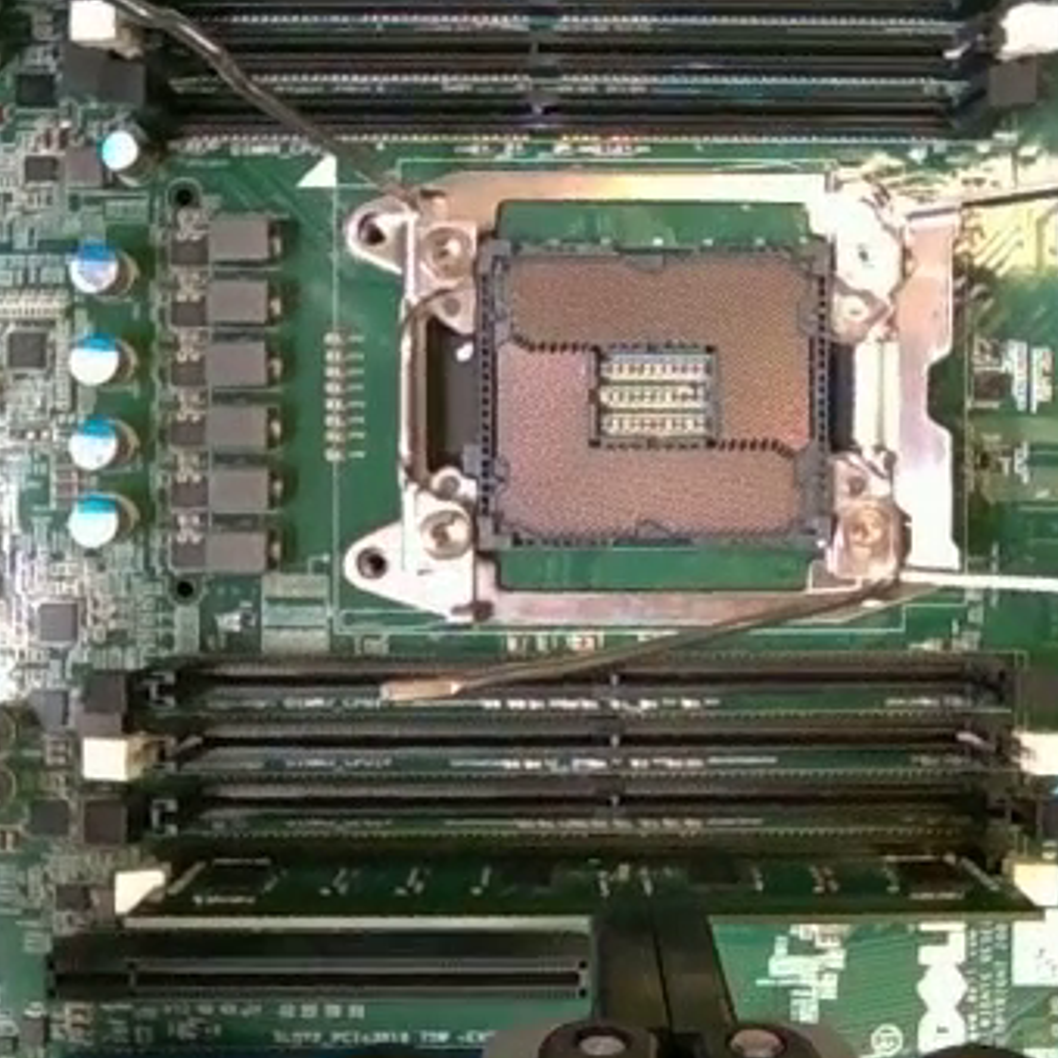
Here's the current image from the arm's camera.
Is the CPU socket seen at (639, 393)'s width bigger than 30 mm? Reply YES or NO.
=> YES.
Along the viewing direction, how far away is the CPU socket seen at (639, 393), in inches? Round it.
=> 8 in.
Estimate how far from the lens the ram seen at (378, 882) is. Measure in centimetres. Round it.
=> 19 cm.
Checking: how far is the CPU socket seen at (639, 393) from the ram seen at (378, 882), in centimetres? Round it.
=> 9 cm.
